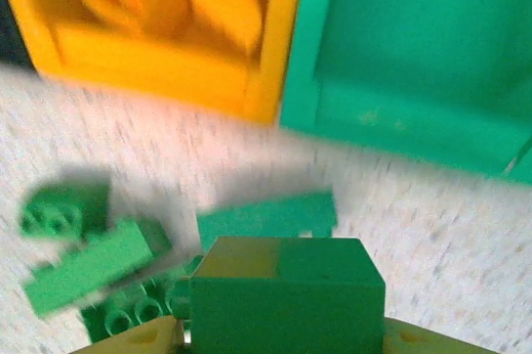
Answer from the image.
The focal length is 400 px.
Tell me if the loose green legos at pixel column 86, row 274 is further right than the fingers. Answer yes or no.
no

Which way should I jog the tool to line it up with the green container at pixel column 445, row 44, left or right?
Hmm, right.

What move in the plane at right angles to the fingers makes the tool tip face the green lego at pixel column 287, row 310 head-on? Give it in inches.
0.1 inches right and 0.6 inches up.

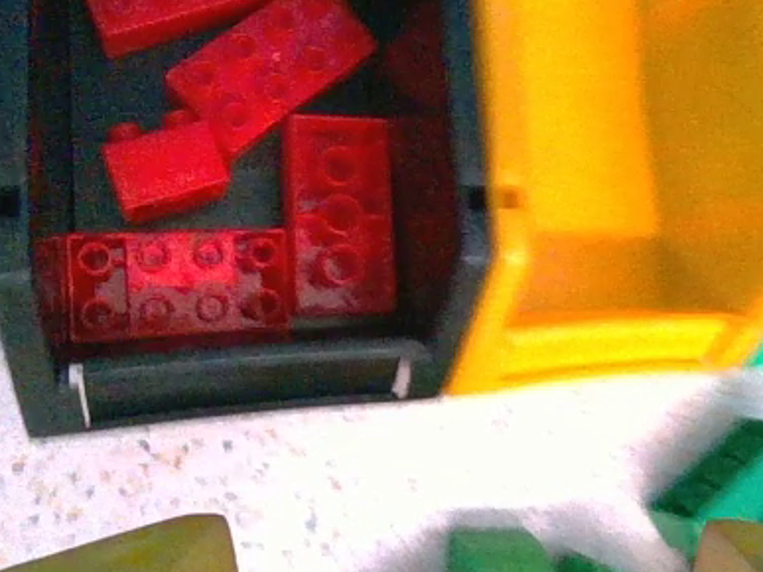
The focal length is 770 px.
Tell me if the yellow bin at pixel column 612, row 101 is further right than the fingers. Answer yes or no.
yes

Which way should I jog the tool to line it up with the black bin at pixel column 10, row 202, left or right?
Hmm, left.

